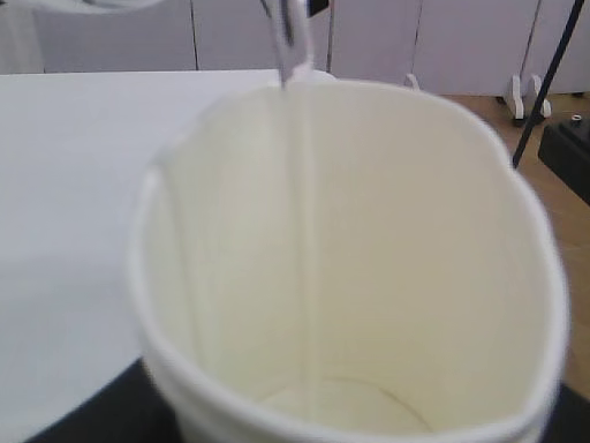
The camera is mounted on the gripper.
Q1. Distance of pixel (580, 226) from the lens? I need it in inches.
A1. 59.3

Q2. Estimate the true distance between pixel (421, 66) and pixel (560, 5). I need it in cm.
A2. 54.7

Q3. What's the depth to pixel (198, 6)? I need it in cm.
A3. 154.1

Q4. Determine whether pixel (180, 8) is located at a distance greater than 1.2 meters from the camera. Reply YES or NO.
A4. YES

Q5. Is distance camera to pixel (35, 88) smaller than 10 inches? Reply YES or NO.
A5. NO

